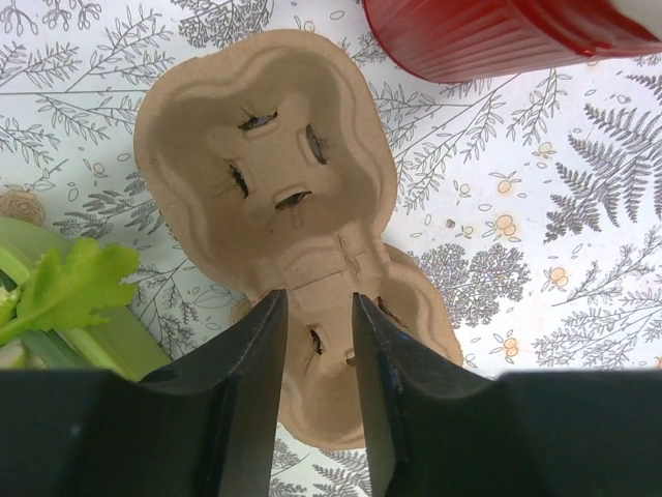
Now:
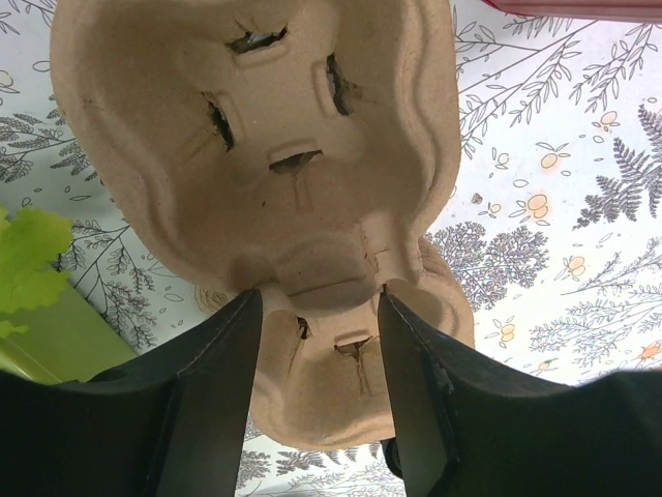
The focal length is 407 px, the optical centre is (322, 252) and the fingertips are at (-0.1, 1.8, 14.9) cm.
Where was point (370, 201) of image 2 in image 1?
[345, 216]
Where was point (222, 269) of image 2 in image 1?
[240, 273]
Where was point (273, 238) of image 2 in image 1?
[278, 249]
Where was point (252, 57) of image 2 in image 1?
[256, 132]
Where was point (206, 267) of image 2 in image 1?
[230, 271]
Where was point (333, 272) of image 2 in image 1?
[319, 269]
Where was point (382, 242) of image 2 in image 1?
[358, 246]
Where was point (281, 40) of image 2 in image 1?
[274, 119]
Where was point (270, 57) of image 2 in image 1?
[267, 131]
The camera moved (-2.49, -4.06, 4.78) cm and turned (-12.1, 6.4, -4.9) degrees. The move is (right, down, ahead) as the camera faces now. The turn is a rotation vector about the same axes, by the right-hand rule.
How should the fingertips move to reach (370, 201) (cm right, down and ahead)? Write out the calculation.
Same point in image 1: (345, 216)
Lens distortion: small
Without the rotation = (345, 216) rotated by (12.1, -6.4, 4.9) degrees = (306, 127)
Disparity in y = 127 - 201 = -74 px
Pixels from centre = 127 - 252 = -125 px
Depth = (focal length · move down - pixels from centre · move ahead) / disparity = (407 · (-4.06) - (-125) · 4.78) / (-74) = (-1652.42 - (-597.5)) / (-74) = -1054.92 / (-74) = 14.3 cm
Right of the camera = (x - centre x) · depth / focal length = (370 - 322) · 14.3 / 407 = 1.7 cm
Down from the camera = (y - centre y) · depth / focal length = (201 - 252) · 14.3 / 407 = -1.8 cm
From the fingertips = (right, down, depth) - fingertips = (1.7, -1.8, 14.3) - (-0.1, 1.8, 14.9) = (1.8, -3.6, -0.6) cm
Would closing now pinch that exact spot? no
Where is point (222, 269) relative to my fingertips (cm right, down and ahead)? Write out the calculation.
Same point in image 1: (240, 273)
Lens distortion: small
Without the rotation = (240, 273) rotated by (12.1, -6.4, 4.9) degrees = (192, 176)
Disparity in y = 176 - 269 = -93 px
Pixels from centre = 176 - 252 = -76 px
Depth = (focal length · move down - pixels from centre · move ahead) / disparity = (407 · (-4.06) - (-76) · 4.78) / (-93) = (-1652.42 - (-363.28)) / (-93) = -1289.14 / (-93) = 13.9 cm
Right of the camera = (x - centre x) · depth / focal length = (222 - 322) · 13.9 / 407 = -3.4 cm
Down from the camera = (y - centre y) · depth / focal length = (269 - 252) · 13.9 / 407 = 0.6 cm
From the fingertips = (right, down, depth) - fingertips = (-3.4, 0.6, 13.9) - (-0.1, 1.8, 14.9) = (-3.3, -1.2, -1.0) cm
Would closing now pinch that exact spot? maybe
